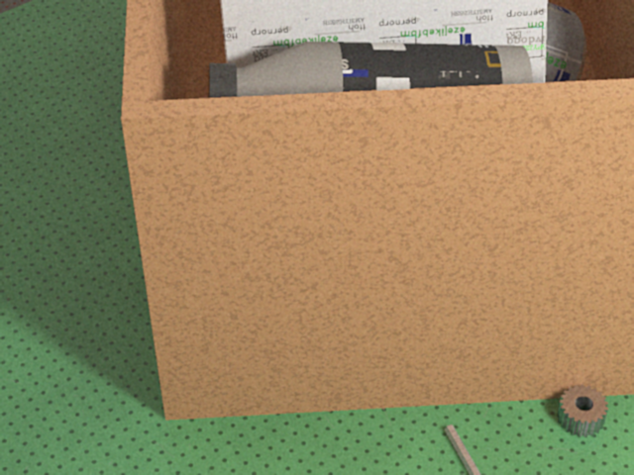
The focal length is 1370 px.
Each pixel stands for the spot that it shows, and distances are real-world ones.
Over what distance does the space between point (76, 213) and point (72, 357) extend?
114 mm

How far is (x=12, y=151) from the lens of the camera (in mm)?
890

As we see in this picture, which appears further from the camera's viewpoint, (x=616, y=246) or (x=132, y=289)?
(x=132, y=289)

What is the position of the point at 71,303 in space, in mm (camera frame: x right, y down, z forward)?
(-144, 39, 802)

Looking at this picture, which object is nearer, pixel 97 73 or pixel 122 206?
pixel 122 206

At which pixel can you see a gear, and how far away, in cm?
(582,411), 73.0 cm

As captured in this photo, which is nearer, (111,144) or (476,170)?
(476,170)

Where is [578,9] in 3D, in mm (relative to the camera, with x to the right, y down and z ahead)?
(185, -162, 972)

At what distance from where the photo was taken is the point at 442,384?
0.74 meters

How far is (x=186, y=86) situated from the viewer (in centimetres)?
92.8

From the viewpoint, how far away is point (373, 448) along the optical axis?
73.1 centimetres

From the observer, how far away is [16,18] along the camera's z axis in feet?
3.23

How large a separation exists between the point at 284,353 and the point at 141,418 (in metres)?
0.10

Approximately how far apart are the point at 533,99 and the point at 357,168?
84 mm

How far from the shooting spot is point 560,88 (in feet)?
1.95

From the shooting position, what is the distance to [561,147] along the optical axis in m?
0.61

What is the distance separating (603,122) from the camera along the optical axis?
23.74 inches

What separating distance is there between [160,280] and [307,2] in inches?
6.22
